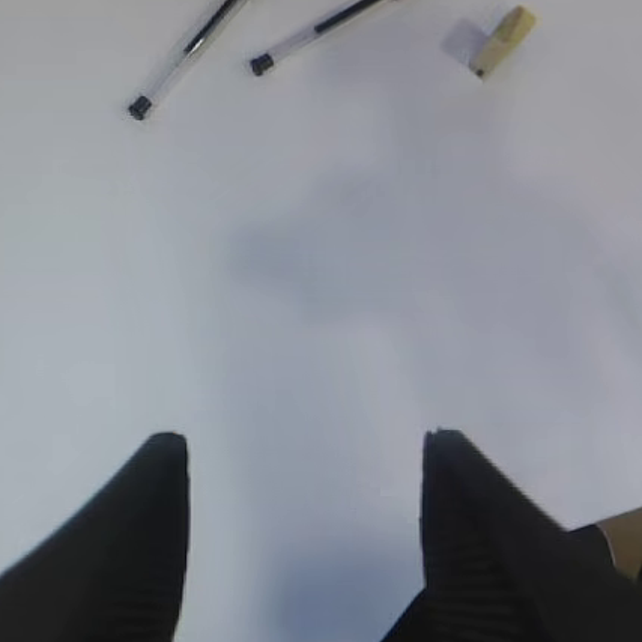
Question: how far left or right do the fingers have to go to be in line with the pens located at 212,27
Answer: 4.3 cm to the left, more or less.

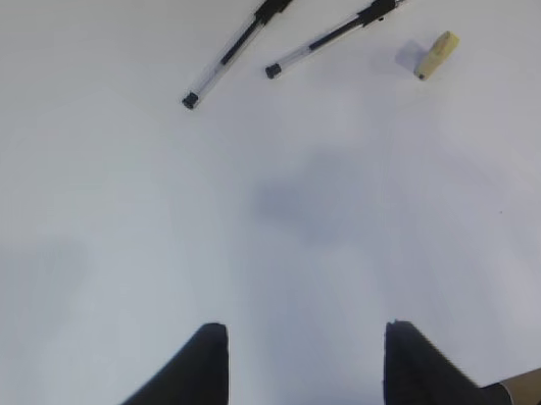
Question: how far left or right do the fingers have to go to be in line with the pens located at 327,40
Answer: 1.6 cm to the right, more or less.

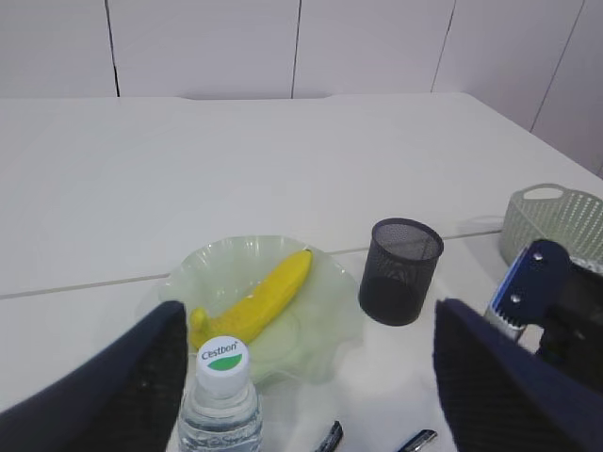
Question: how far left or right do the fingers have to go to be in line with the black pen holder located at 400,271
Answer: 10.5 cm to the right, more or less.

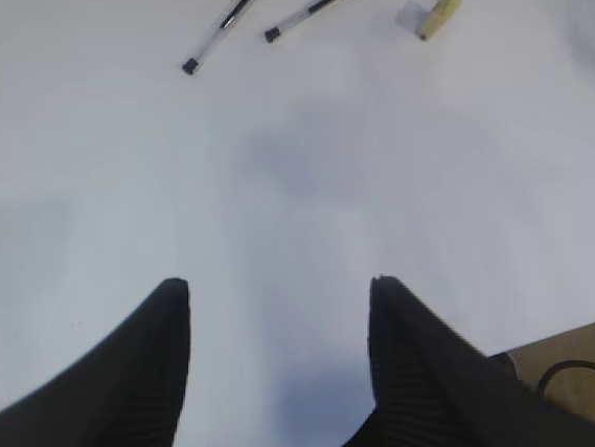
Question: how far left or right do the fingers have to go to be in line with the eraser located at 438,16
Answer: 10.9 cm to the right, more or less.

